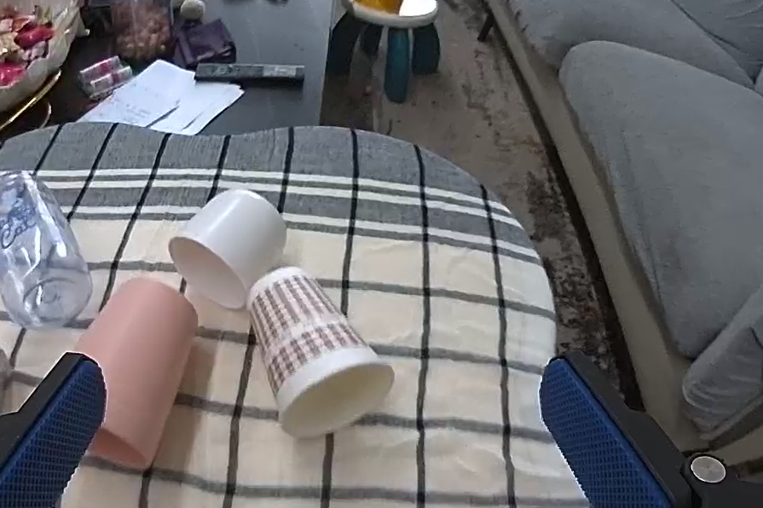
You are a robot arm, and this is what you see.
Toward which side of the frame must the pink cup at [141, 334] be moved to get to the paper cup at [326, 376]? Say left or right. right
Using the wrist camera's axes, express the position of the pink cup at [141, 334] relative to the white cup at [231, 241] as left/right, up/down and forward/back distances. [cm] Count right and down and forward as positive. (-4.6, 5.2, -4.8)
Would the paper cup at [326, 376] be narrow enough to fit between fingers spread 3cm apart? no
The direction from the paper cup at [326, 376] to the white cup at [231, 241] in the image: down or up? up
